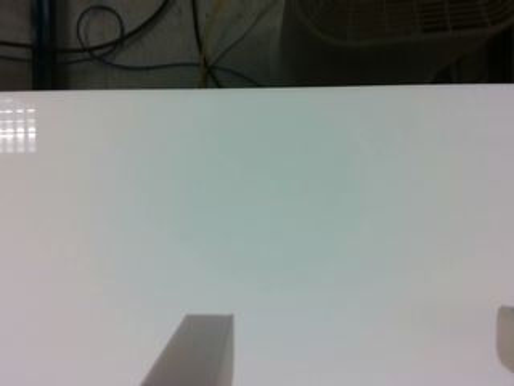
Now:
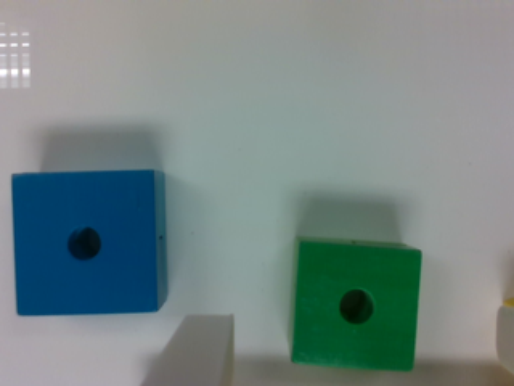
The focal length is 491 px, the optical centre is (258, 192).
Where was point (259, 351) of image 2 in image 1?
out of view
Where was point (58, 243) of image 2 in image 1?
out of view
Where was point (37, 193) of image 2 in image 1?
out of view
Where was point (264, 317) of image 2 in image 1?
out of view
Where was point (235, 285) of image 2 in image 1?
out of view
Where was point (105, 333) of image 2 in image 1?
out of view
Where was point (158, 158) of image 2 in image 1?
out of view
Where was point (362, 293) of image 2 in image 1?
out of view
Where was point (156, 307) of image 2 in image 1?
out of view
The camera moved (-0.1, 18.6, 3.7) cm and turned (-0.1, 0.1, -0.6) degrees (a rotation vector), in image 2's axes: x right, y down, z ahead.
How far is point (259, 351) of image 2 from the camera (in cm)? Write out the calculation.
Same point in image 1: out of view, so can't triangulate
Estimated depth: about 26.2 cm
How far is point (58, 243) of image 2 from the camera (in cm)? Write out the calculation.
Same point in image 1: out of view, so can't triangulate
Estimated depth: about 23.2 cm
